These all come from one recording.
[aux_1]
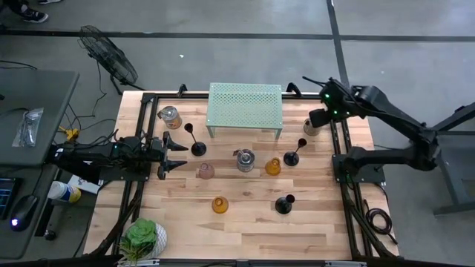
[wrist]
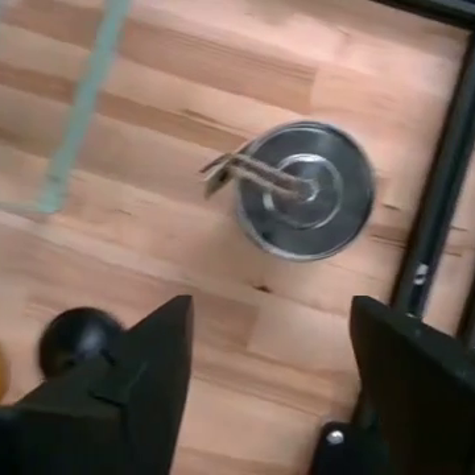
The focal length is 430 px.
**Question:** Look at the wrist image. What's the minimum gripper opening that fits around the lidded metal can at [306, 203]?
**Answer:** approx. 7.7 cm

